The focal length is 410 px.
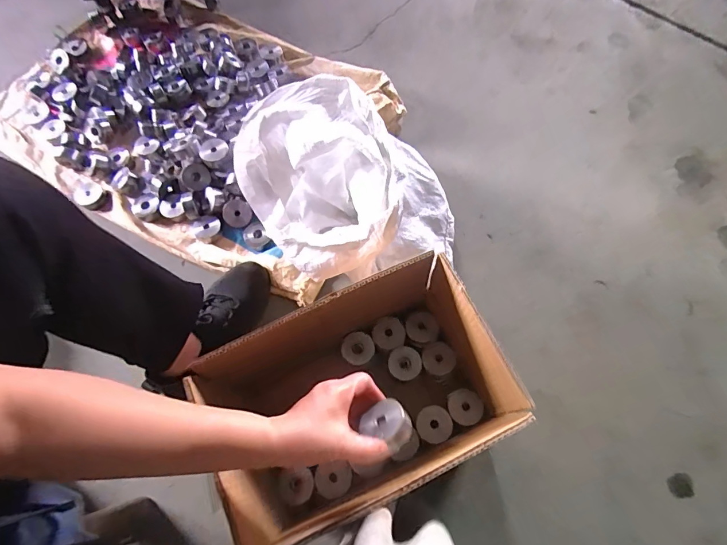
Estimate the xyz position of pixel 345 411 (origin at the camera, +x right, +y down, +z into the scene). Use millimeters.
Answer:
(-16, 129, 380)

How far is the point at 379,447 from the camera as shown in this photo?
36.8 centimetres

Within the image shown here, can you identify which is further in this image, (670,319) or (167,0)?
(167,0)

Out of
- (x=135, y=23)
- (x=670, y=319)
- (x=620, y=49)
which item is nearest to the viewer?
(x=670, y=319)

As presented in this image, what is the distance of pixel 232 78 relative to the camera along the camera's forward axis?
846 mm

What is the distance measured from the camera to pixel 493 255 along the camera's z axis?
717 mm

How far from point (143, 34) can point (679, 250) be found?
3.772ft

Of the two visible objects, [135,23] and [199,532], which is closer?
[199,532]

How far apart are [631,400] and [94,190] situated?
100.7 cm

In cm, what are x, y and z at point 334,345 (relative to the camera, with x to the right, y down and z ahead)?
(-4.1, 10.8, 60.5)

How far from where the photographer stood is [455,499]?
600 millimetres

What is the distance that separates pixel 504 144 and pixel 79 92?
859 millimetres

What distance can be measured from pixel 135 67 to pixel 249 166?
48.9 centimetres

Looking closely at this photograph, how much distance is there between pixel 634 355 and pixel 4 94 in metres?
1.334

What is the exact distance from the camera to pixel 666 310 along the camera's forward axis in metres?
0.662

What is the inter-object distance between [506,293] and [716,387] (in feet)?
1.109

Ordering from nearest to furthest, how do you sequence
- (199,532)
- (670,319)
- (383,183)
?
(383,183) < (199,532) < (670,319)

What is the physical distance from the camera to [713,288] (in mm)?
677

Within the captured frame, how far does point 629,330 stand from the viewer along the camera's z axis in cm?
65.1

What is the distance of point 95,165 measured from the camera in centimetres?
79.5

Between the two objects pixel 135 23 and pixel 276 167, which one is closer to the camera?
pixel 276 167

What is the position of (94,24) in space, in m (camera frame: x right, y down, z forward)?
(-0.608, -0.564, 0.944)

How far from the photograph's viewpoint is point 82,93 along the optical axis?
84.8cm
